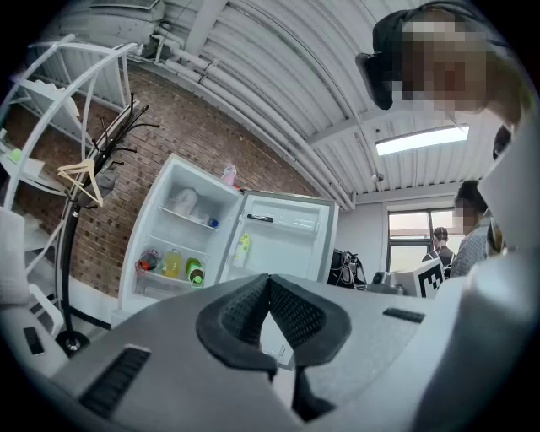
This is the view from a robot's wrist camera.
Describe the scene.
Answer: A wide-angle view shows a room with a brick wall and a white corrugated ceiling, with a dark gripper in the foreground. A small white fridge stands open with drinks and other items inside, and a dark coat stand is to its left. Several people are on the right, some of them near a window.
What depth would a depth sensor at the camera report for the green bottle seen at (195,272)? Answer in a sentence.
Answer: By my estimate, the green bottle seen at (195,272) is 71 cm from the camera.
Note to self: check how much farther the point seen at (182,200) is from the camera than the fridge door seen at (287,240). Answer in a sentence.
Answer: The difference in camera distance, the point seen at (182,200) minus the fridge door seen at (287,240), is 21 cm.
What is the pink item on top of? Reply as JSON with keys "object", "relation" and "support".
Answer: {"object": "pink item", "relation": "on", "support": "fridge"}
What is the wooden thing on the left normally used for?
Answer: Hanging up clothes
